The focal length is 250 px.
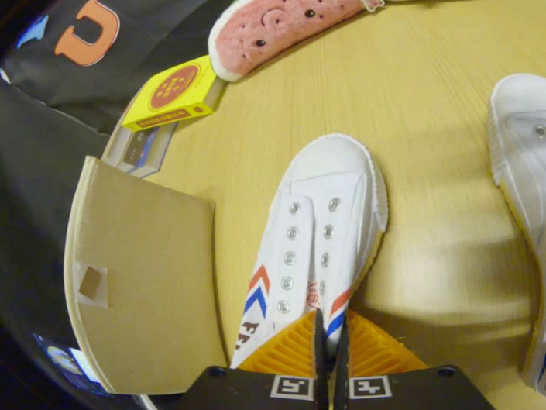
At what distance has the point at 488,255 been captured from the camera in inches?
4.29

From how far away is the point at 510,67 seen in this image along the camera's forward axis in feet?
0.356

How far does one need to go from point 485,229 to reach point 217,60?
1.468 feet

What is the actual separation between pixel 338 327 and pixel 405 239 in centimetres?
8.6

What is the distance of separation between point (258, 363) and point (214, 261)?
0.216 meters

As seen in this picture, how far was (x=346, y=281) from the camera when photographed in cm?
12.1

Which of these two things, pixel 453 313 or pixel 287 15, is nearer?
pixel 453 313

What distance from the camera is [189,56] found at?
592 millimetres

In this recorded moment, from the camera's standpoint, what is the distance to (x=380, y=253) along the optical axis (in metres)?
0.165

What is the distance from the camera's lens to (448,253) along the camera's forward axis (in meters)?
0.129

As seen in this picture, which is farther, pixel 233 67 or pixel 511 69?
pixel 233 67

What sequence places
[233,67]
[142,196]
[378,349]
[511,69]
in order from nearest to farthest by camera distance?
[378,349] < [511,69] < [142,196] < [233,67]

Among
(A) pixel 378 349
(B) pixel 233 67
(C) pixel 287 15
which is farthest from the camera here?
(B) pixel 233 67

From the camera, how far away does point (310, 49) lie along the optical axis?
312mm

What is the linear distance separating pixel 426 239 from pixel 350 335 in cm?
9.1

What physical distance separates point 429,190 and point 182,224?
0.244 m

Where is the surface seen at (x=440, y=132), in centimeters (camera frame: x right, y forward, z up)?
(12.6, 15.4, 6.6)

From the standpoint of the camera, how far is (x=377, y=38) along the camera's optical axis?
0.760ft

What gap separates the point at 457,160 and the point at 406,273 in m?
0.101

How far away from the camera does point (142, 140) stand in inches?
21.02

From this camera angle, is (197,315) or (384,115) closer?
(384,115)

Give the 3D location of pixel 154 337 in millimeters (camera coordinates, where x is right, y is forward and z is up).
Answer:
(-125, 185, -141)

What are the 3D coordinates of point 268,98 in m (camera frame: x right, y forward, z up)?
(-0.015, 0.330, 0.174)
